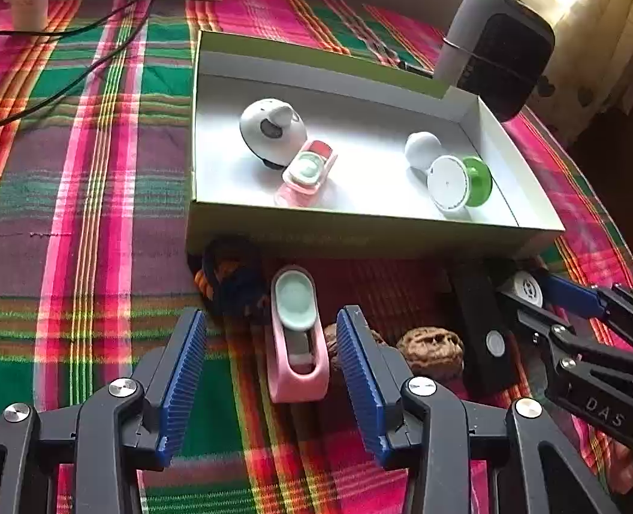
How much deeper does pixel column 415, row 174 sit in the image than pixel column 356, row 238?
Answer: 0.076 m
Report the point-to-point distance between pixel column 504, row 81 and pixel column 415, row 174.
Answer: 0.177 m
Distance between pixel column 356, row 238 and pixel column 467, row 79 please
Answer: 0.245 m
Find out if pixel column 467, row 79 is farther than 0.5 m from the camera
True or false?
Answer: false
